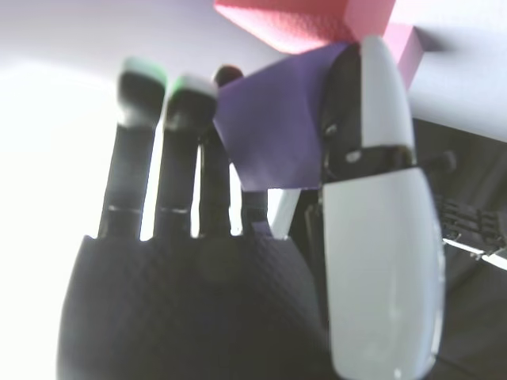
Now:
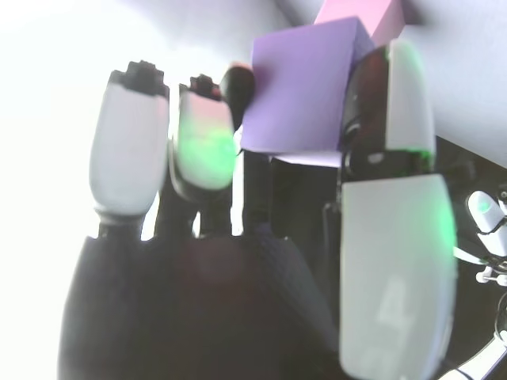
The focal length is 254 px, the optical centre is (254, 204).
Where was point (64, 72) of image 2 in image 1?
[104, 154]
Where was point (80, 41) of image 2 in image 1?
[114, 125]
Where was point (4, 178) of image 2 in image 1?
[64, 253]
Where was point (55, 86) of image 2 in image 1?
[98, 167]
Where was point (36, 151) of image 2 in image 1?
[88, 225]
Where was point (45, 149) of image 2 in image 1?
[95, 221]
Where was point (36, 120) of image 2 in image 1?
[86, 199]
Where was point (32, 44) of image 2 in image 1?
[75, 138]
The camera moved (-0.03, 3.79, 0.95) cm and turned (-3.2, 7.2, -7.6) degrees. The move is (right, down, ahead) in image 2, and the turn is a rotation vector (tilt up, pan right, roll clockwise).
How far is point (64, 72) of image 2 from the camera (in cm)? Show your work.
Same point in image 1: (104, 154)
Lens distortion: too large to triangulate
Depth by eye ≈ 24.3 cm
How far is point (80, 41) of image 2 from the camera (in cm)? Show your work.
Same point in image 1: (114, 125)
Lens distortion: too large to triangulate
Depth by eye ≈ 23.7 cm
